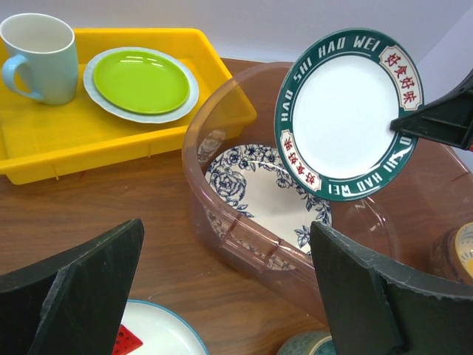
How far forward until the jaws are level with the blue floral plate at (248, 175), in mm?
236 millimetres
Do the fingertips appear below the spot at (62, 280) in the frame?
no
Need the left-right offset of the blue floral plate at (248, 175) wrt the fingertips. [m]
right: 0.022 metres
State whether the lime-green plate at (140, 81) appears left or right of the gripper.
left
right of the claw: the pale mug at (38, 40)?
no
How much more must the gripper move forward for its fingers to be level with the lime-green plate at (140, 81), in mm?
361 millimetres
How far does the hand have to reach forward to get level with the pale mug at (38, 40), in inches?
12.9 inches
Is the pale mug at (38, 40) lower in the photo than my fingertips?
no
